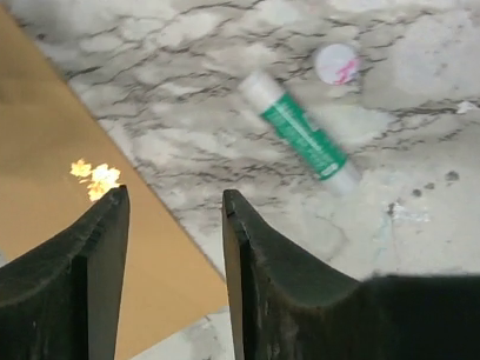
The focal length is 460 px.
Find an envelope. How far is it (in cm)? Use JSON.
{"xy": [54, 162], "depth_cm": 27.5}
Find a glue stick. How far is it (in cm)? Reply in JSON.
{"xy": [261, 90], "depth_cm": 23.3}
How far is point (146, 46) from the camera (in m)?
0.251
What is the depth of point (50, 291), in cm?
7.4
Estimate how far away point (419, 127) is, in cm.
24.0
